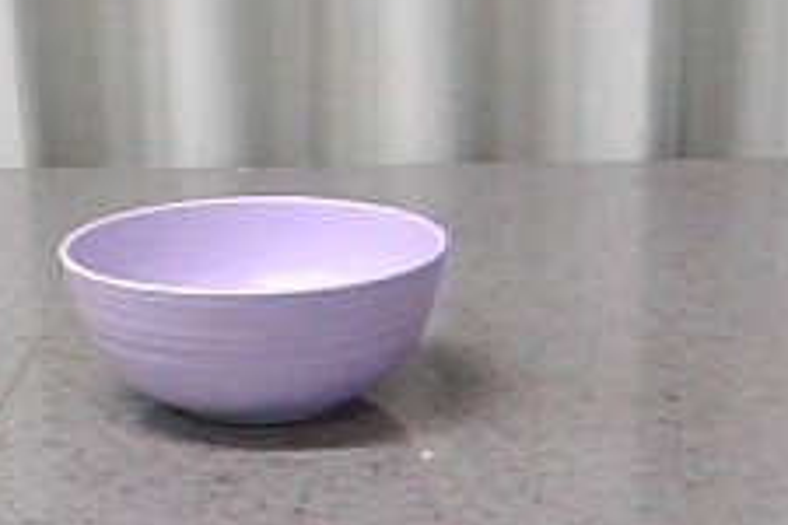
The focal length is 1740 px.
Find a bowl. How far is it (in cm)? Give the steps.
Location: (253, 313)
Edge pixels: (78, 309), (429, 309)
Size in pixels = 429 - 78 = 351 px
True size ≈ 11.5 cm
Depth = focal length * true size / size in pixels = 1740 * 11.5 / 351 = 57.0 cm
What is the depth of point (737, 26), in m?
1.043
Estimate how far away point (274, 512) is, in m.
0.521
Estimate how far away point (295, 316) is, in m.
0.542
